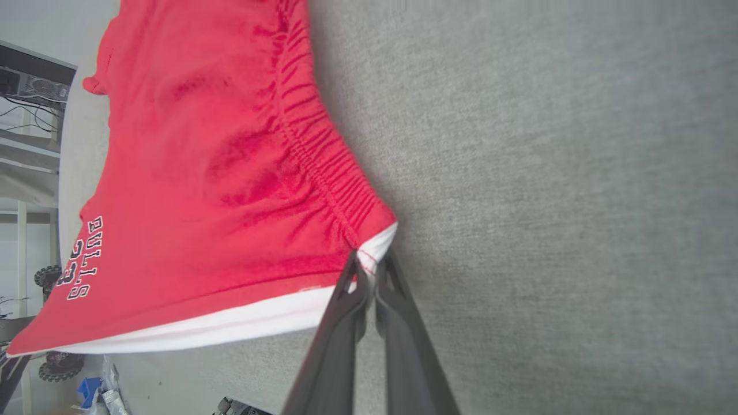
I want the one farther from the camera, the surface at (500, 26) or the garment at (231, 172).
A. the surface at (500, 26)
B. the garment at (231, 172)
B
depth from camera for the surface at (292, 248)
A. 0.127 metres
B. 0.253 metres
A
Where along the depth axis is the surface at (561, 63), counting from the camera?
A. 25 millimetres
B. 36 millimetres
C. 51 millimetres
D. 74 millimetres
D
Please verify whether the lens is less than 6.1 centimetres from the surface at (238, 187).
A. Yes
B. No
B
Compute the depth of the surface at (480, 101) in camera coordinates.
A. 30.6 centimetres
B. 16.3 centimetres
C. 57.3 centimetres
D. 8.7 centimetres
D
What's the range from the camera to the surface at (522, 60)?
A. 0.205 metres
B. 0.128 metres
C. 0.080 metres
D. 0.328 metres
C
